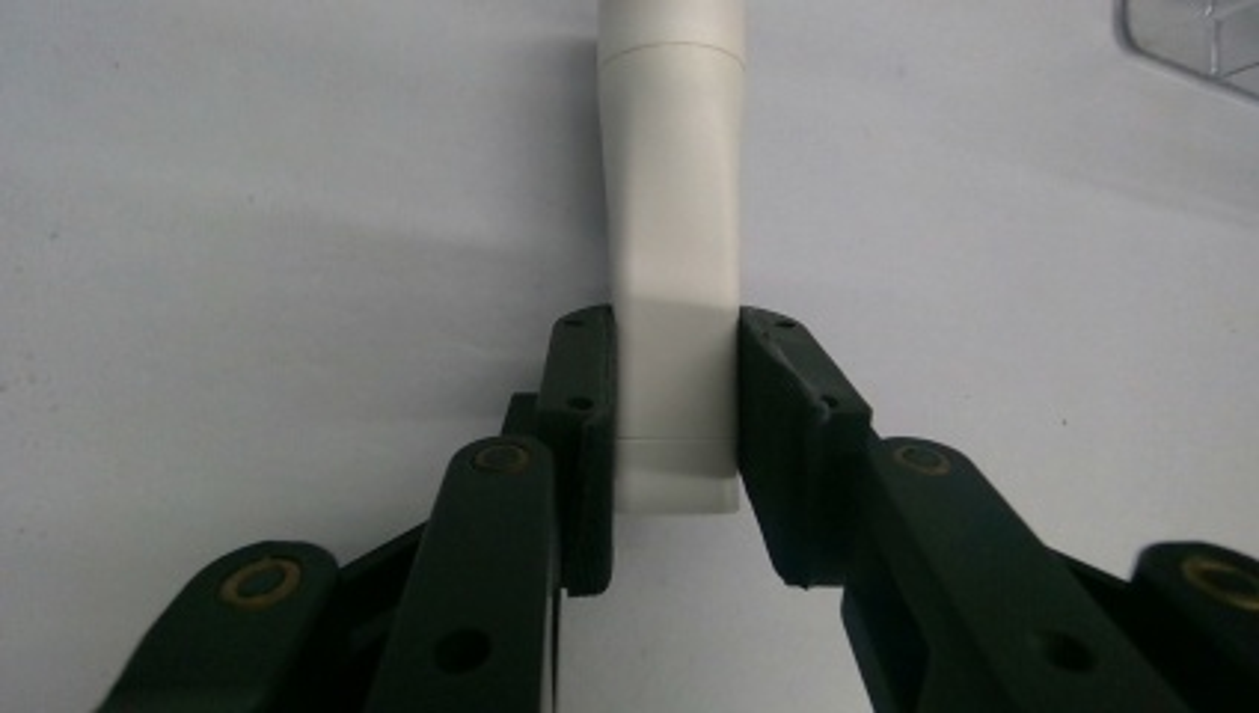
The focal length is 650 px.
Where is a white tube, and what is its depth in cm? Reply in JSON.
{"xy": [669, 40], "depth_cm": 9.5}
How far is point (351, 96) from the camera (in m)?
0.108
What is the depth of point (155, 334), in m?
0.096
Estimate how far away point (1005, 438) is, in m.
0.163
